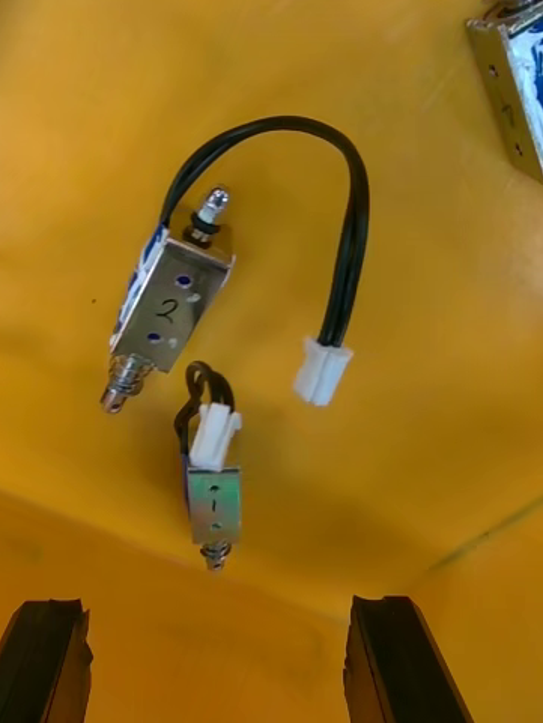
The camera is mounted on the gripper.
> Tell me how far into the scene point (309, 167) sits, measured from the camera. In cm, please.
Approximately 11.3 centimeters.
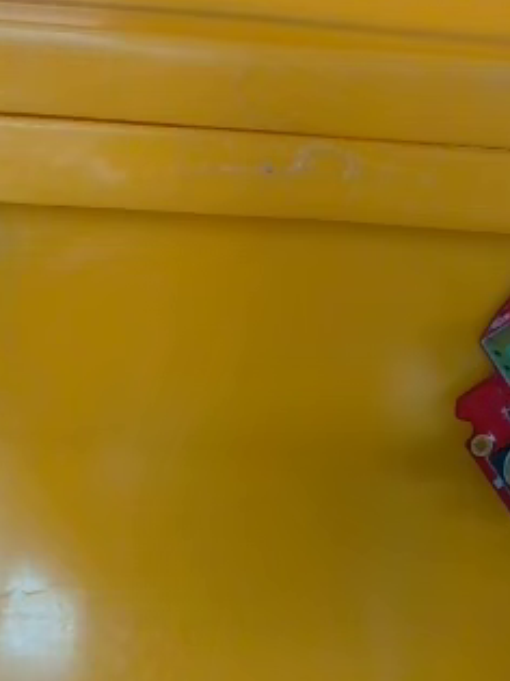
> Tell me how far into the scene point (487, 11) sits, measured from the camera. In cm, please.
Approximately 20.8 centimeters.
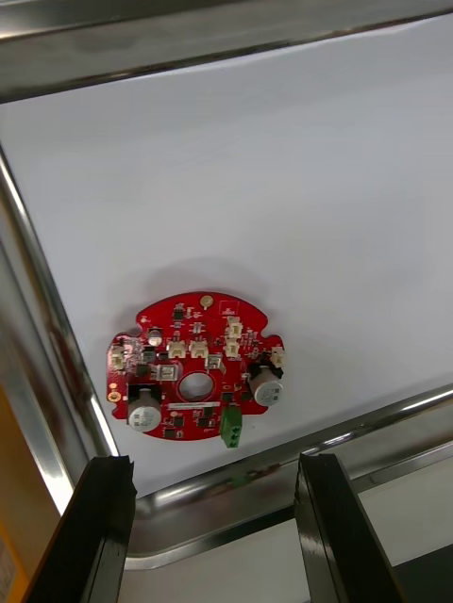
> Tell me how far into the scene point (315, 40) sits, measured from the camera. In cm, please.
Approximately 17.4 centimeters.
